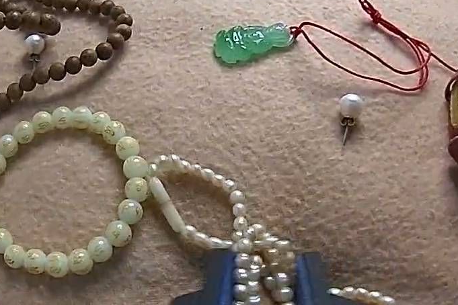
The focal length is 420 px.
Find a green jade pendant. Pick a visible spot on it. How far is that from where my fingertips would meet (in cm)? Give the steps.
Where the fingertips would meet: at (261, 267), depth ≈ 13.1 cm
Green jade pendant: at (251, 45), depth ≈ 15.7 cm
Ahead = object depth − fingertip depth = 15.7 − 13.1 = 2.6 cm
Right of the fingertips ≈ -0.4 cm
Down from the fingertips ≈ -7.9 cm
Distance = √(ahead² + right² + down²) = √(2.6² + (-0.4)² + (-7.9)²) = 8.3 cm
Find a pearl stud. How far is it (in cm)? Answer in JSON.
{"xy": [351, 109], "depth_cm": 14.4}
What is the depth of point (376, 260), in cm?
12.5
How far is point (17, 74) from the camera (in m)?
0.141
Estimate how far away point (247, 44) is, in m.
0.158
